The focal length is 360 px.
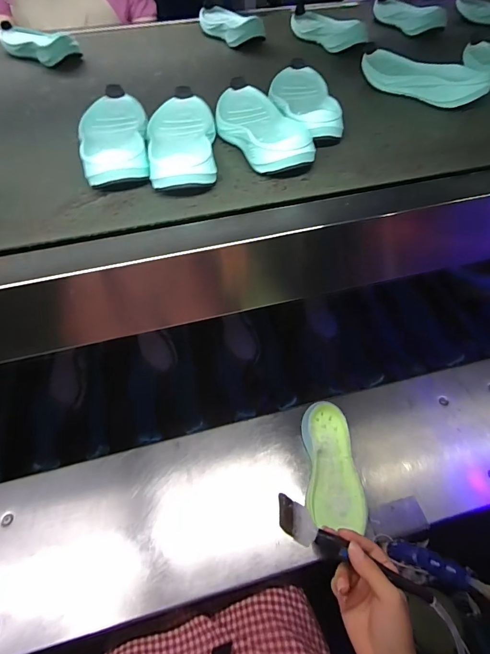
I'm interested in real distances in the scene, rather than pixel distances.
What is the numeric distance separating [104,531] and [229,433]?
248mm

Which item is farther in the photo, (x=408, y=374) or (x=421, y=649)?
(x=408, y=374)

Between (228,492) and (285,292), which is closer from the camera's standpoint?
(228,492)

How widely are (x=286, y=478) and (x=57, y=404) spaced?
486mm

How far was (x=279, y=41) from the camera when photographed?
27.51 inches

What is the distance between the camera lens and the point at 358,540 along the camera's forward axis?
1.241 ft

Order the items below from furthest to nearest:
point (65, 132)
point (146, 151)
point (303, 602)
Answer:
point (303, 602)
point (65, 132)
point (146, 151)

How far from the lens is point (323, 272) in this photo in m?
0.802

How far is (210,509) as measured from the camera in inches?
22.93

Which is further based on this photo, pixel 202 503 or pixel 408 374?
pixel 408 374

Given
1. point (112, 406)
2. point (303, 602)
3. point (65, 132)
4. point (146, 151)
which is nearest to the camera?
point (146, 151)

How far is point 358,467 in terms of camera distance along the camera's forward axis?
61.4cm

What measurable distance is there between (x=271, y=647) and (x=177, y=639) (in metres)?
0.151

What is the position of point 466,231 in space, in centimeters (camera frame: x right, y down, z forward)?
(48.6, -20.9, 79.3)

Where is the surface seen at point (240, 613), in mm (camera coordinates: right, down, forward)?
(-6, 425, 536)

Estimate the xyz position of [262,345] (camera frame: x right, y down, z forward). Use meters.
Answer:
(0.040, 0.040, 0.808)

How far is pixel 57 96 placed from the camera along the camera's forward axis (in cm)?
56.4

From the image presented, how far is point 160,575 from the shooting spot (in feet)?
1.772

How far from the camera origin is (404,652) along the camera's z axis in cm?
32.8

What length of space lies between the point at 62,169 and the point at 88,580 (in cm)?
57.0

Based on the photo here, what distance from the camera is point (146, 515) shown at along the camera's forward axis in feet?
1.918

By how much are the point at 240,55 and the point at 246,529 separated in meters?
0.833

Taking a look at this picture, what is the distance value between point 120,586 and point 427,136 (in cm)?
74.8
